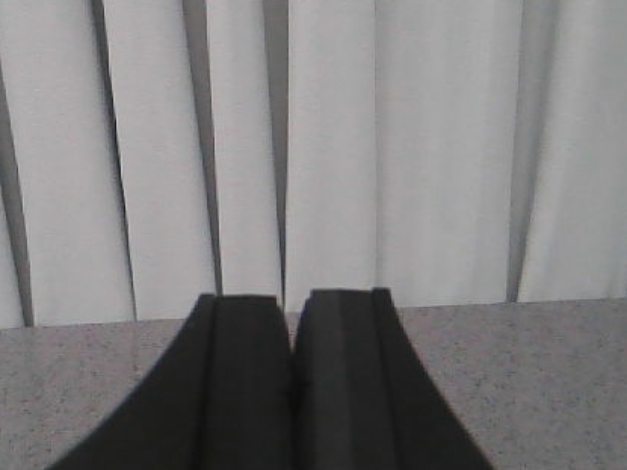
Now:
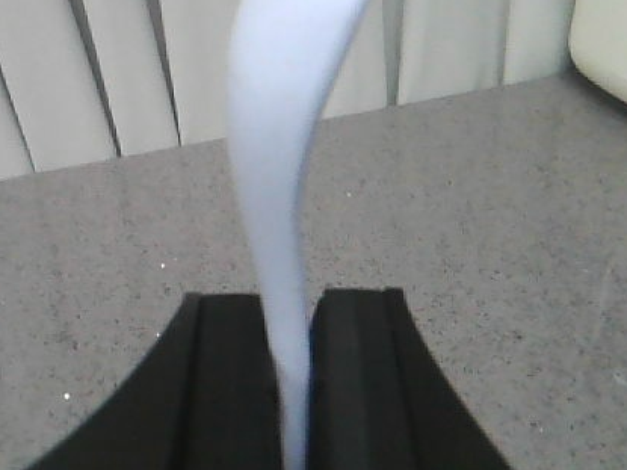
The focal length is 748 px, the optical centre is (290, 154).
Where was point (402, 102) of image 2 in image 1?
[524, 300]
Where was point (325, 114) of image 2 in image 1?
[437, 300]
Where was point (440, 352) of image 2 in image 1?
out of view
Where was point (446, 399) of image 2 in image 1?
on the gripper
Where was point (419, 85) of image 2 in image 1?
[543, 288]
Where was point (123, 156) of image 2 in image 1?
hidden
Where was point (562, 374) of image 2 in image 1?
out of view
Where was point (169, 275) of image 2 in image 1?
hidden
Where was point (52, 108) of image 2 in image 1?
[165, 257]
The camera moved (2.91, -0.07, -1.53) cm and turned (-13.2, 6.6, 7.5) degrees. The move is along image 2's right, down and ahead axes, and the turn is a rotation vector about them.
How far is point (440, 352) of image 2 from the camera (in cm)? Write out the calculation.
Match in image 1: out of view, so can't triangulate
Depth by eye ≈ 50.1 cm
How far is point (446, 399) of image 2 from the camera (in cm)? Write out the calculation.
Match in image 1: it moves with the camera, so can't triangulate
Depth by eye ≈ 9.0 cm
